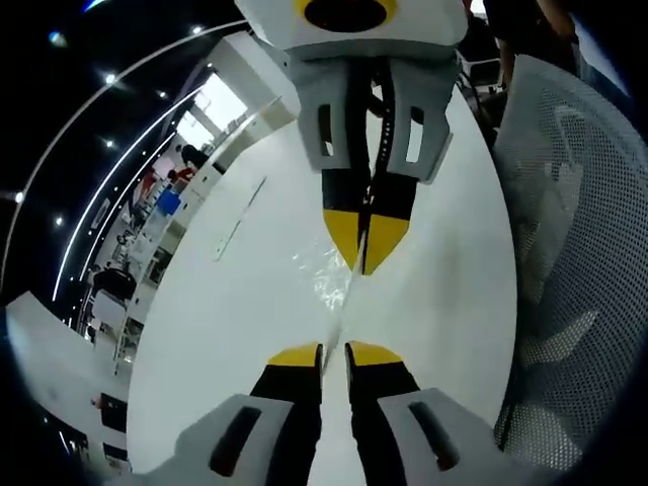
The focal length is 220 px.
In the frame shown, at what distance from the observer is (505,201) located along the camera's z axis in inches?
7.72

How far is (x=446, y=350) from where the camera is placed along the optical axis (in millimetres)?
156

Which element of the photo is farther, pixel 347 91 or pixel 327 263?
pixel 327 263

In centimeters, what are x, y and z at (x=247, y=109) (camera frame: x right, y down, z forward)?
(-183.3, -298.6, 379.4)

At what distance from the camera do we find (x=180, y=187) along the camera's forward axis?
9.561 feet

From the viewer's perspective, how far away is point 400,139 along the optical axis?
86mm

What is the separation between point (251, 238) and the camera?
0.450 metres

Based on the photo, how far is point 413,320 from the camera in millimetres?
190

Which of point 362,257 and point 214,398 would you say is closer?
point 362,257

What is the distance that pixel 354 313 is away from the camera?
229 mm

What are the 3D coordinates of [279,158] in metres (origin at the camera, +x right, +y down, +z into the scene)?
(-0.165, -0.283, 0.648)

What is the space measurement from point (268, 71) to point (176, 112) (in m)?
3.380

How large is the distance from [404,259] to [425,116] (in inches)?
7.02

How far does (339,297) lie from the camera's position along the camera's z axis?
25.1cm

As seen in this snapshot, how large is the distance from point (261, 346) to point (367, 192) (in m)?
0.261

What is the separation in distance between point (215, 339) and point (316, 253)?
0.847 ft

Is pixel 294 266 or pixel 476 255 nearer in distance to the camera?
pixel 476 255

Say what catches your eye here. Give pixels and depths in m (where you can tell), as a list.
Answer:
- thin strip (239, 217): 0.558 m
- clear plastic zip bag (326, 271)
- white table (223, 345): 0.311 m
